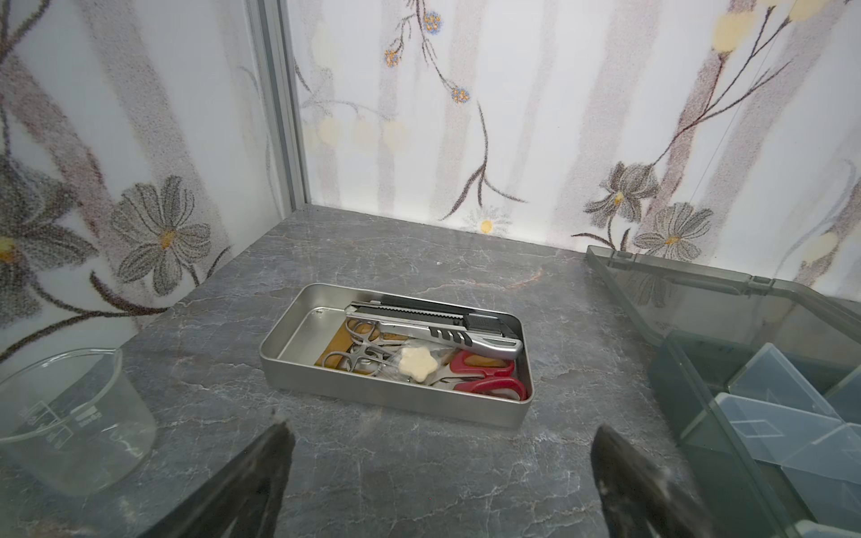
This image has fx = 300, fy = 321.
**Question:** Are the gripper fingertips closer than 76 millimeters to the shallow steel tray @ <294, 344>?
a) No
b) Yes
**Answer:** a

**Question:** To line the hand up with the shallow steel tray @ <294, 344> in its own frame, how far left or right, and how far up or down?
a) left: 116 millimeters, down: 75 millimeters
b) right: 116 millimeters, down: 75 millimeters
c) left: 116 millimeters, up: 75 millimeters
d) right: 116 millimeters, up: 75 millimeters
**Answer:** a

